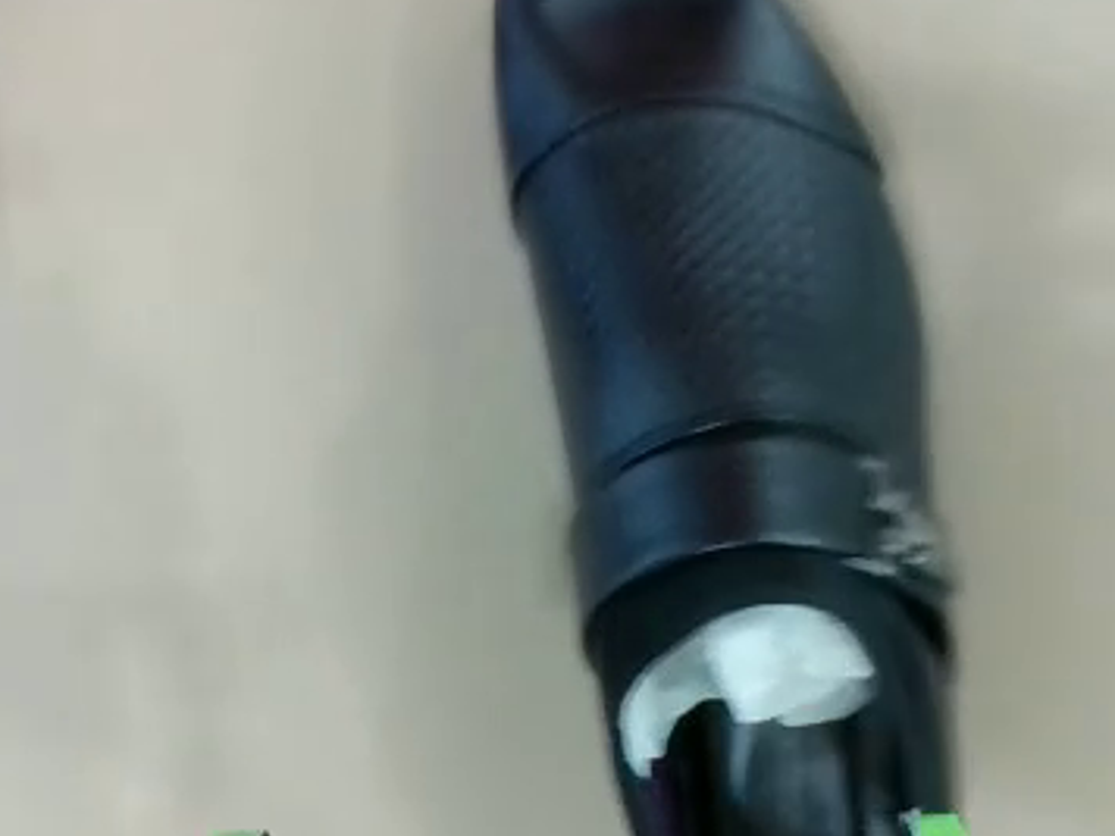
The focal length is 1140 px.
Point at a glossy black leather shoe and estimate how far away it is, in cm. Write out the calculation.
Position in the image: (728, 302)
Edges: (577, 495), (923, 436)
Size in the image = sqrt((923 - 577)^2 + (495 - 436)^2) = 351 px
Actual size: about 7.4 cm
Depth = focal length * actual size / size in the image = 1140 * 7.4 / 351 = 24.0 cm
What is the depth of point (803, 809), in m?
0.21
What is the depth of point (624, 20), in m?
0.23
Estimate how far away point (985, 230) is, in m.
0.26
